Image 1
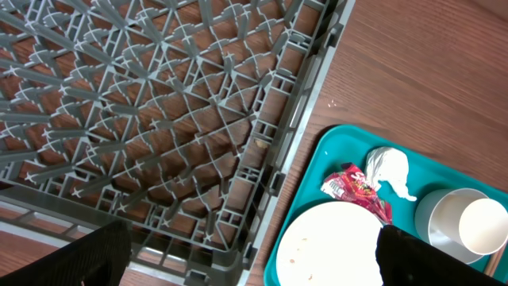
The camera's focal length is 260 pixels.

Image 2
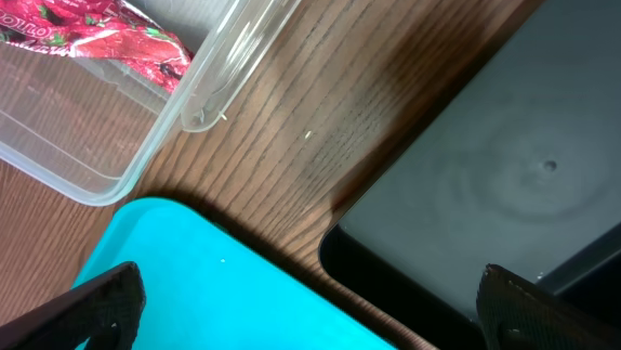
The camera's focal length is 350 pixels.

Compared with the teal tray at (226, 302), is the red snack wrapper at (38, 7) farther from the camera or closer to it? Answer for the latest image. closer
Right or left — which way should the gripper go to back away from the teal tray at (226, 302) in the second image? right
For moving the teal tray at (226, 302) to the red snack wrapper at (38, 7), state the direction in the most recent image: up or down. up
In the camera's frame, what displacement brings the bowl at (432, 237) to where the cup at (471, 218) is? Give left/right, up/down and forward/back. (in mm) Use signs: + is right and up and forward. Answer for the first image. +23, +42, -43
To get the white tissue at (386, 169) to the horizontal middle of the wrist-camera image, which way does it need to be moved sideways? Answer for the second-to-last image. left
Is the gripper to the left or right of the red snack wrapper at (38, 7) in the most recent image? right
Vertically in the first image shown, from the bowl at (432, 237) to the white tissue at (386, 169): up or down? up
